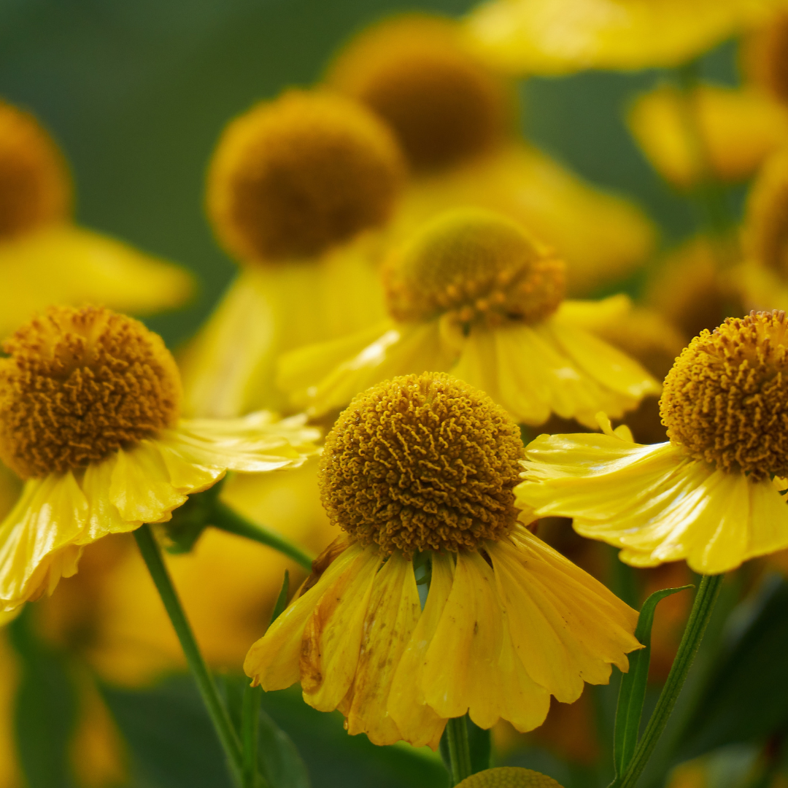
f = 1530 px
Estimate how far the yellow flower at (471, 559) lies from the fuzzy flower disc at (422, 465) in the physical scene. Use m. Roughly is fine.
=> 0.01 meters.
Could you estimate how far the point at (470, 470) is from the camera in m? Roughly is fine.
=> 0.14 meters.
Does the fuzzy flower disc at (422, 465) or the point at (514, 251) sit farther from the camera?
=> The point at (514, 251).
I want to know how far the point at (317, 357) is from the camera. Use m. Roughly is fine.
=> 0.19 meters.
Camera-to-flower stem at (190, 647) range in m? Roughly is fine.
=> 0.15 meters.
